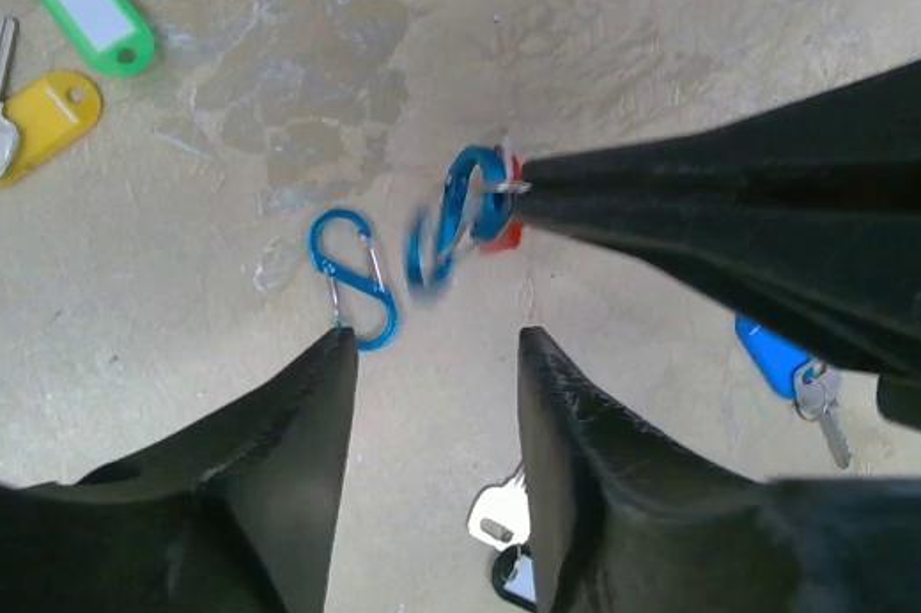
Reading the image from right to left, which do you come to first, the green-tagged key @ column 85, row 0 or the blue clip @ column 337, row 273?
the blue clip
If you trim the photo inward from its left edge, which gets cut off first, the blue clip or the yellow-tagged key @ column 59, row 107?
the yellow-tagged key
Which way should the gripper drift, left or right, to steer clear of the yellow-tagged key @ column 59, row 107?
right
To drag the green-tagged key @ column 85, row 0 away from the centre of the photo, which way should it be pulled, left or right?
left
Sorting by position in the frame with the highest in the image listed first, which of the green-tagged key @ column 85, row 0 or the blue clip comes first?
the green-tagged key
